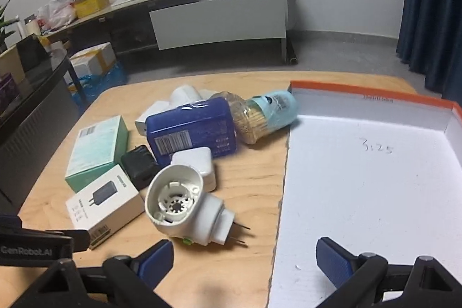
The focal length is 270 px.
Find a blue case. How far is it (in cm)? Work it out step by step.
Position in the image: (200, 124)
Endpoints: (149, 143), (233, 123)
Size in the image = √((233 - 149)² + (143 - 123)²) = 86 px
Actual size ≈ 8.9 cm
Depth = focal length · actual size / size in the image = 270 · 8.9 / 86 = 27.9 cm
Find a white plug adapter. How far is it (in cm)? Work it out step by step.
Position in the image: (178, 206)
Endpoints: (147, 191), (234, 217)
Size in the image = √((234 - 147)² + (217 - 191)²) = 91 px
Actual size ≈ 6.8 cm
Depth = focal length · actual size / size in the image = 270 · 6.8 / 91 = 20.2 cm
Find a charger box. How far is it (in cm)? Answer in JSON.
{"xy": [109, 202], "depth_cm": 22.6}
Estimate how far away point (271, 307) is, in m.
0.178
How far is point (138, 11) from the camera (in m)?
1.079
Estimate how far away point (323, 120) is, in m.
0.320
